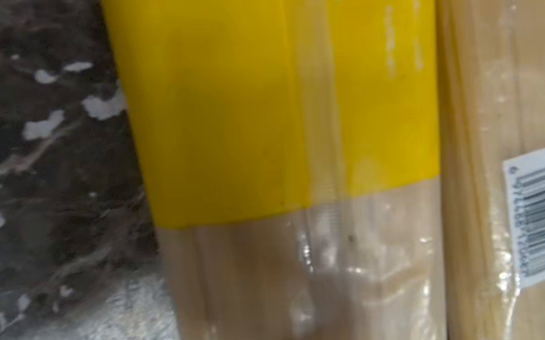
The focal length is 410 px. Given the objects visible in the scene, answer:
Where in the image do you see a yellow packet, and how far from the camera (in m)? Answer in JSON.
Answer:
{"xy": [248, 84], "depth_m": 0.098}

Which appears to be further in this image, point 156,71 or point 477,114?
point 477,114

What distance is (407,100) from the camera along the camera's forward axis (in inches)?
4.21

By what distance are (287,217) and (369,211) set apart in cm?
2.2

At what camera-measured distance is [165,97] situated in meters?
0.099

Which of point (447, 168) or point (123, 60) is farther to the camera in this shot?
point (447, 168)

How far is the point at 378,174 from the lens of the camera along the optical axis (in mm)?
107

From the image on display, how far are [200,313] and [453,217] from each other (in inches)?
3.11

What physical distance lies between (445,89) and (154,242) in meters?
0.094

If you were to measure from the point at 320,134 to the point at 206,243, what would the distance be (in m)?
0.039

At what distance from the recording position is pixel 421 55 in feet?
0.351

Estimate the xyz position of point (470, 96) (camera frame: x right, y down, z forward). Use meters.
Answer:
(0.054, -0.019, 0.118)

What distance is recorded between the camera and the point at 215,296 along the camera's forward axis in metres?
0.108

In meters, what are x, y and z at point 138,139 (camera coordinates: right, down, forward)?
(-0.036, -0.007, 0.107)

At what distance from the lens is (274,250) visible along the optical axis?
0.347 ft

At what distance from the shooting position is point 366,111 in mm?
104

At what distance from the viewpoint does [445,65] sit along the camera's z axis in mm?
117
